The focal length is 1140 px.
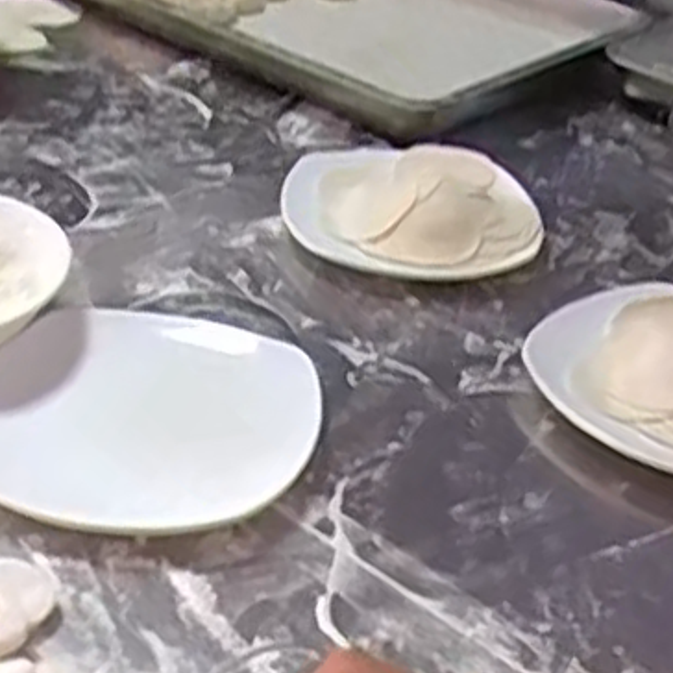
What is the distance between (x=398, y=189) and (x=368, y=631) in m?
0.389

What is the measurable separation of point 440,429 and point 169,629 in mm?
206

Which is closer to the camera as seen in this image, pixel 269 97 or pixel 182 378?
pixel 182 378

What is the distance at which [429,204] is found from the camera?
793 mm

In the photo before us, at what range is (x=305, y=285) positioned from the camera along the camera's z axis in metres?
0.753

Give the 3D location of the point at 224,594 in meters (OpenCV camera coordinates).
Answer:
(-0.051, 0.118, 0.519)

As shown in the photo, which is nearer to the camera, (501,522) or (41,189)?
(501,522)

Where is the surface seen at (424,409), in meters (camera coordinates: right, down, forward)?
(0.050, 0.042, 0.651)

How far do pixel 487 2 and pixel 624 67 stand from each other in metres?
0.237

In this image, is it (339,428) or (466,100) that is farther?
(466,100)

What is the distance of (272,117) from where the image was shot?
0.965 metres

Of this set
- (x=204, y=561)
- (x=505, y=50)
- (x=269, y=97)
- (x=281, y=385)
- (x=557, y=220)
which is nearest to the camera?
(x=204, y=561)

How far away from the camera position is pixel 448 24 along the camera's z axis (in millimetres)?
1234

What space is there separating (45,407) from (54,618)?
0.132 meters

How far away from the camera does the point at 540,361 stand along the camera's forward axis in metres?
0.652

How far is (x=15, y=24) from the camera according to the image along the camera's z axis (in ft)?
3.549

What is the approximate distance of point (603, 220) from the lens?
86.0 centimetres

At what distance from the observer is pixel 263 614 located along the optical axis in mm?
511

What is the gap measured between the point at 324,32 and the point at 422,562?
821 mm

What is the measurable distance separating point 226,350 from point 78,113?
37.3cm

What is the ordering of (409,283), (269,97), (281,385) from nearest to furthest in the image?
1. (281,385)
2. (409,283)
3. (269,97)

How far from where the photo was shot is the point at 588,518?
593 mm

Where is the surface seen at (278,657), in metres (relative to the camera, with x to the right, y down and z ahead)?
(-0.025, 0.139, 0.492)
